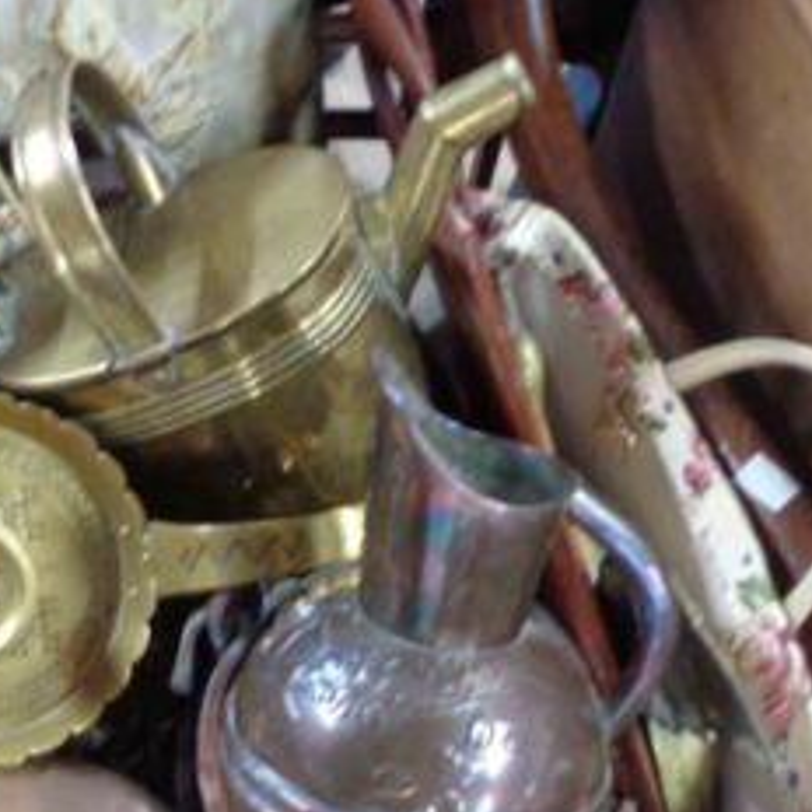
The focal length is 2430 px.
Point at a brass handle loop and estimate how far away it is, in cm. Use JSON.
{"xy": [75, 201], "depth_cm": 94.7}
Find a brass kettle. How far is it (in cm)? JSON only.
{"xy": [229, 295], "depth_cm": 99.2}
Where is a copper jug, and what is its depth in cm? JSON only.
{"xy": [428, 715], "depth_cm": 95.6}
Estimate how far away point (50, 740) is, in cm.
106.5
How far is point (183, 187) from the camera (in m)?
1.053
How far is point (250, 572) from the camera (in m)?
1.059
